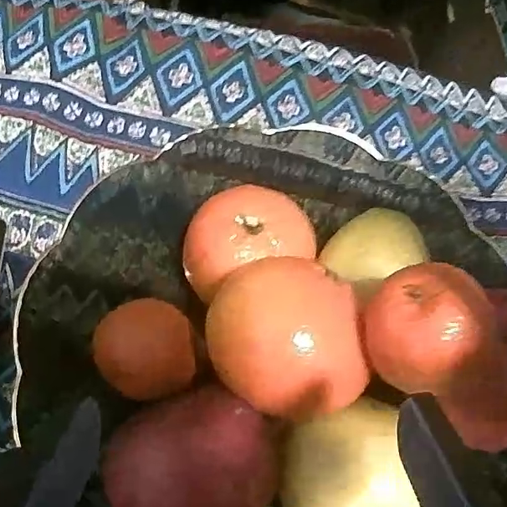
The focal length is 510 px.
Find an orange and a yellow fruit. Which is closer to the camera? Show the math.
Orange: at (144, 350), depth ≈ 20.9 cm
Yellow fruit: at (348, 498), depth ≈ 18.0 cm
Depths: 18.0 < 20.9
Closer: yellow fruit
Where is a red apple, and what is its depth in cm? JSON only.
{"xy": [190, 468], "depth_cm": 17.3}
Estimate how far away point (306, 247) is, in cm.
23.9
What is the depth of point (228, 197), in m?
0.24
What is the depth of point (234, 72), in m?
0.31
